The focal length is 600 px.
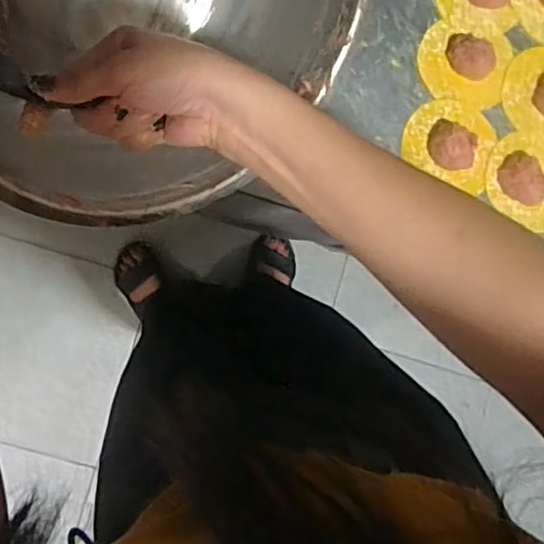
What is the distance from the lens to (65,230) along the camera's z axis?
1.243 metres

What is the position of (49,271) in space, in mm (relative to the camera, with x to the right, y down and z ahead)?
(-479, -6, 1249)

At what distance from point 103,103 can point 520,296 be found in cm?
22.6

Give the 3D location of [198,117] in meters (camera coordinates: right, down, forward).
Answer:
(-0.041, -0.084, 0.312)

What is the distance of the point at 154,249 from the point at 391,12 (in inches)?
34.07

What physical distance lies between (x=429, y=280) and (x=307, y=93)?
16.8 cm

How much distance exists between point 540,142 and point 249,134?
1.114 feet

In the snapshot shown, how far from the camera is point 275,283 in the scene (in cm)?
131.5

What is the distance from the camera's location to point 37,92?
305 mm

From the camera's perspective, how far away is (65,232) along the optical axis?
1244 millimetres

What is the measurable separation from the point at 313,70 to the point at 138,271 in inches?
36.02

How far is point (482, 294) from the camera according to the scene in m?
0.296

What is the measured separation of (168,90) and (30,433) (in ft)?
3.753

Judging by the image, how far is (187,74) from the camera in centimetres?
29.6

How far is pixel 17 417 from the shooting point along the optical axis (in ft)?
4.124

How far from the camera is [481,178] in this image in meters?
0.541

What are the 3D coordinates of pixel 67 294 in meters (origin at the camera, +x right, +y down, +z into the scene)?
(-0.443, 0.042, 1.271)

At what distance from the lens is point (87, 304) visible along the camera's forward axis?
50.71 inches
